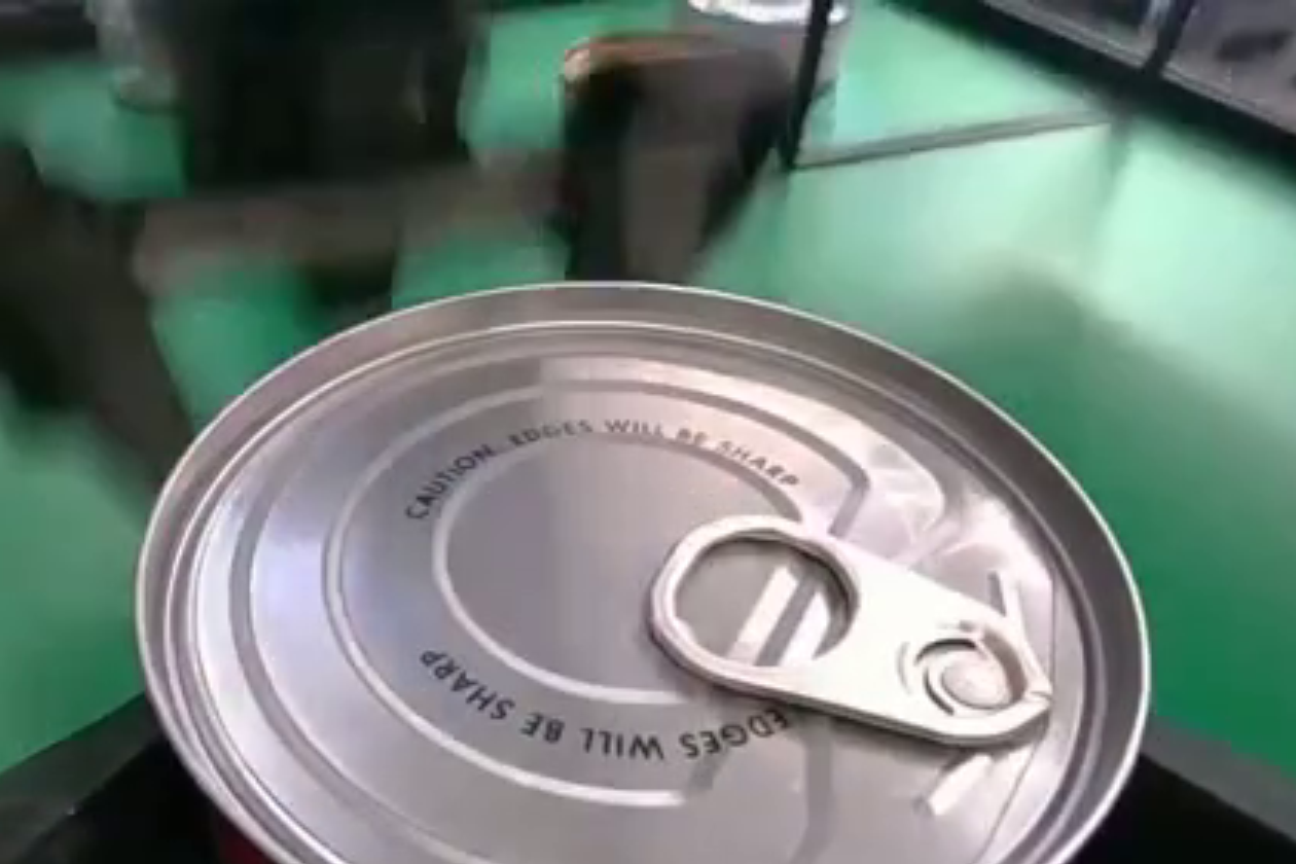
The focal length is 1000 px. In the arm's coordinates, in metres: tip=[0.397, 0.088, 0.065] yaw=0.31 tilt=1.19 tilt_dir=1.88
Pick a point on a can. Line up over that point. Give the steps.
Can: pixel (637, 695)
Spot straight below the gripper: (634, 728)
Gap right in the picture ~ -0.002 m
Gap up in the picture ~ -0.017 m, after correcting for the viewing angle (in raw pixels, the point is above the landing spot)
Picture right, in the arm's axes = (cos(yaw), sin(yaw)) = (cos(0.31), sin(0.31)) = (0.952, 0.305)
Picture up, in the arm's axes = (-sin(yaw), cos(yaw)) = (-0.305, 0.952)
Move = gap right * picture right + gap up * picture up = -0.002 * (0.952, 0.305) + (-0.017) * (-0.305, 0.952) = (0.003, -0.017) m
New position = tip + move = (0.397, 0.088) + (0.003, -0.017) = (0.400, 0.071) m
Length of the move = sqrt(0.003**2 + (-0.017)**2) = 0.017 m
Lined up already (within 0.02 m)? 0.017 < 0.02, so yes
